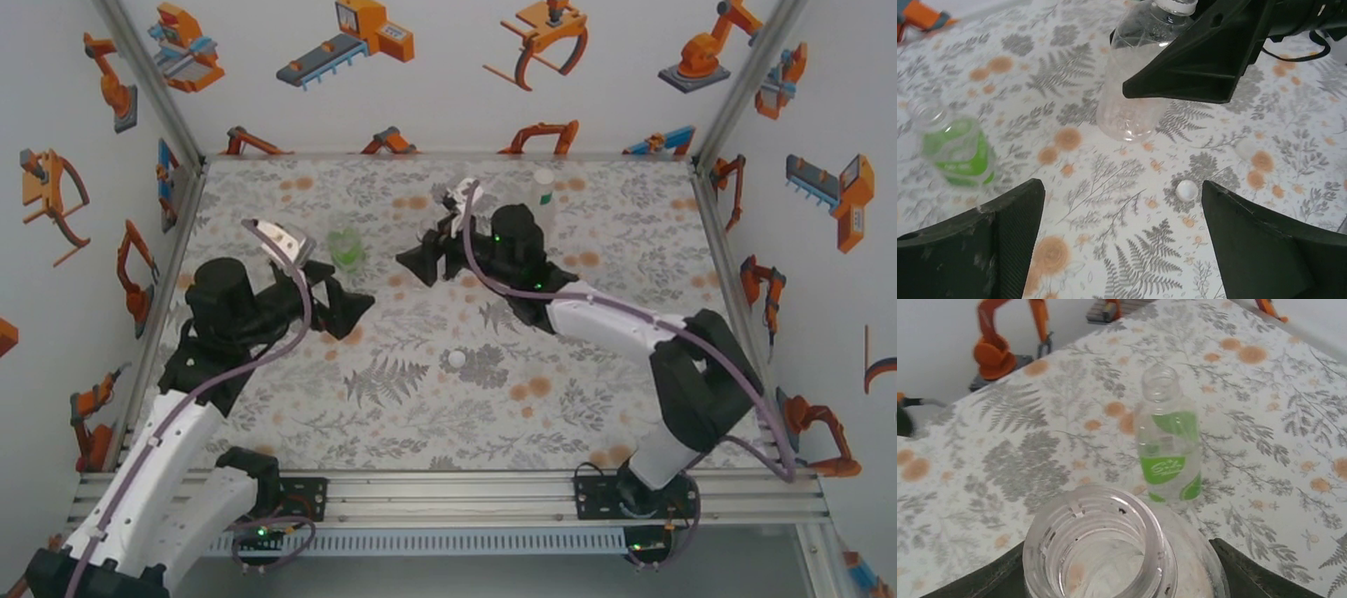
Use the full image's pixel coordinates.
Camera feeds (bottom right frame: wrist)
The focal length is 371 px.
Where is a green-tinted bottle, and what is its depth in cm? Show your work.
Pixel: (1168, 447)
Endpoints: (1136, 437), (1198, 428)
Span in pixels = sqrt((1198 - 1136)^2 + (437 - 428)^2) = 63 px
Real span: about 5.5 cm
Depth = focal length * real span / span in pixels = 371 * 5.5 / 63 = 32.4 cm
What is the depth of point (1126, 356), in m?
0.571
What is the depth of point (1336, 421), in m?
0.436
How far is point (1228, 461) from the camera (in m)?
0.429
